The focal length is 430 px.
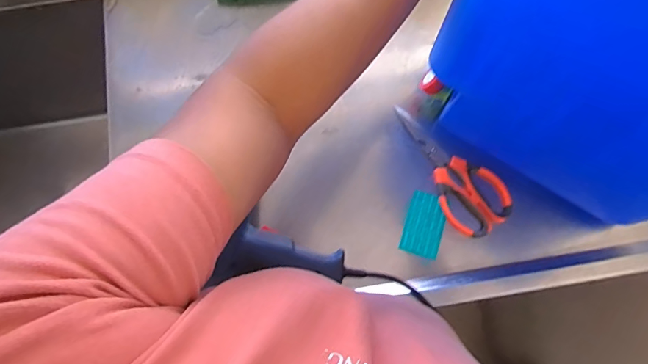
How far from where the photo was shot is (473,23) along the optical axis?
0.368 m

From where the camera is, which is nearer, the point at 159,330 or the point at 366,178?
the point at 159,330

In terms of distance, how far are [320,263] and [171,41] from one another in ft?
1.307

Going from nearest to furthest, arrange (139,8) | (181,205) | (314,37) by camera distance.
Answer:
(181,205)
(314,37)
(139,8)

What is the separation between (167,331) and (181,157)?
0.101 m

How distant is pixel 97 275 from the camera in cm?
20.2

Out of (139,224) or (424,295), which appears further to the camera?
(424,295)

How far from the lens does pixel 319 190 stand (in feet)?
2.719

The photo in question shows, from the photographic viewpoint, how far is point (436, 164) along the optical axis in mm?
577

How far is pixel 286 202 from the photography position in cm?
80.0

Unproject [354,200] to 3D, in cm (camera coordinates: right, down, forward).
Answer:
(6.1, 3.8, 87.0)

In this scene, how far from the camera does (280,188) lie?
776mm

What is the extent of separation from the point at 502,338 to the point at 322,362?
1253 mm

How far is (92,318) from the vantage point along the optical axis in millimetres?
187

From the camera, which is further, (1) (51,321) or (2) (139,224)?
(2) (139,224)

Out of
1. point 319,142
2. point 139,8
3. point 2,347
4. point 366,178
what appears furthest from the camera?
point 366,178

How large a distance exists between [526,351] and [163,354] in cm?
130.9

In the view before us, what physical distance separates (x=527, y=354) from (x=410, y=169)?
2.516ft

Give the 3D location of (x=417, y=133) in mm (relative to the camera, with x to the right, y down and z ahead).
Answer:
(126, -65, 584)

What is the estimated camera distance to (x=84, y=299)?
7.51 inches

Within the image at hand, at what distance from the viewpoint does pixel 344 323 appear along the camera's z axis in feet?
0.882

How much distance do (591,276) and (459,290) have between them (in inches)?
6.39

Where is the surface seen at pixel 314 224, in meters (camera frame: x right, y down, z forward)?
(-0.018, 0.083, 0.855)
